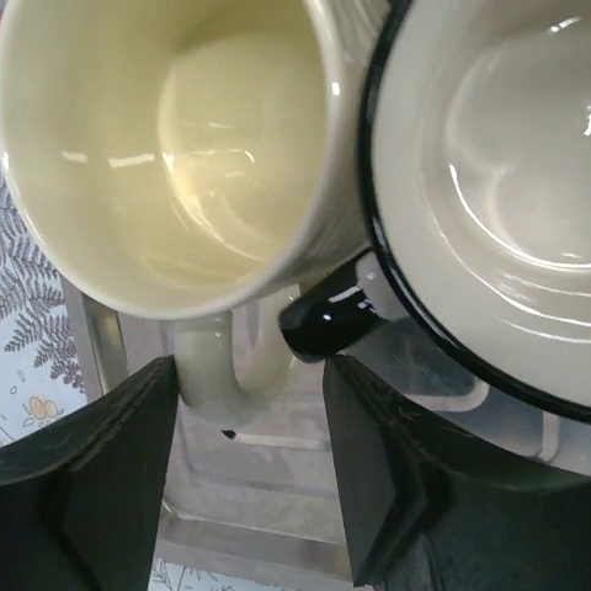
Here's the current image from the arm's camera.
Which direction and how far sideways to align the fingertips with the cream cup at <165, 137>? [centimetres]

2.4 left

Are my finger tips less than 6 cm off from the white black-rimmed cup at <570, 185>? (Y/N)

N

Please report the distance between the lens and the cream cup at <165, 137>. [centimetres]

15.2

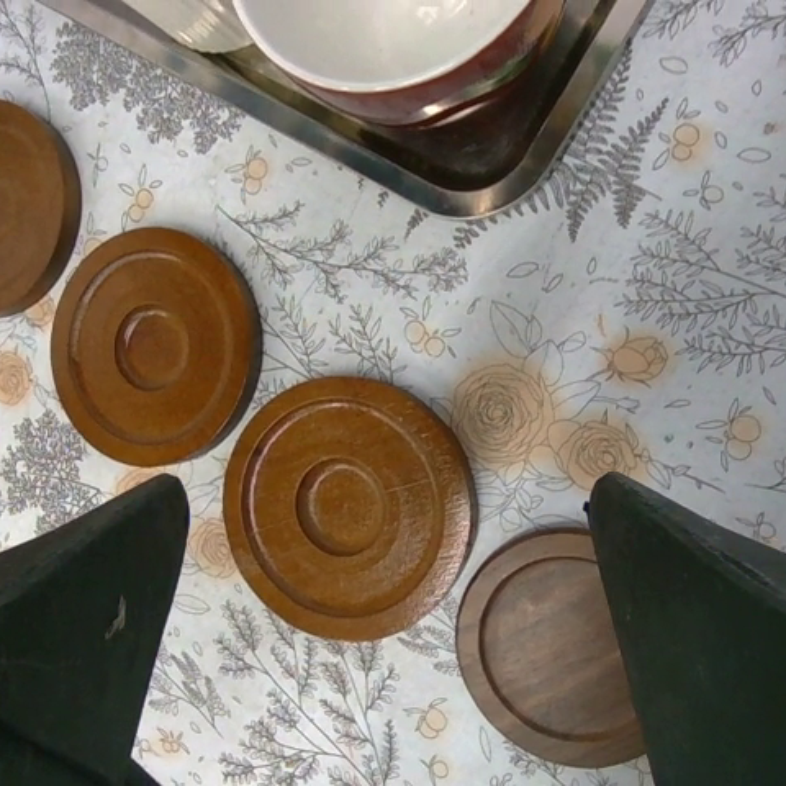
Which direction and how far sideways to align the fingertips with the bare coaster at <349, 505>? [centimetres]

1.7 left

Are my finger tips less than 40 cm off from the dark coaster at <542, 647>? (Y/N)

Y

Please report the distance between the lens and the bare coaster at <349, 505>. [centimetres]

29.5

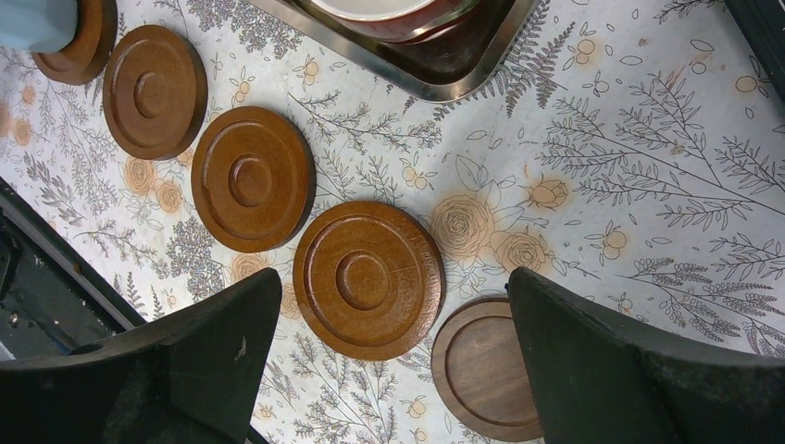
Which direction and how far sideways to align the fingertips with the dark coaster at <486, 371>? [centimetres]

5.7 right

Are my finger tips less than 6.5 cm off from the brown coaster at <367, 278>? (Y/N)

N

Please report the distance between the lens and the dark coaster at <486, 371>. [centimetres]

24.9

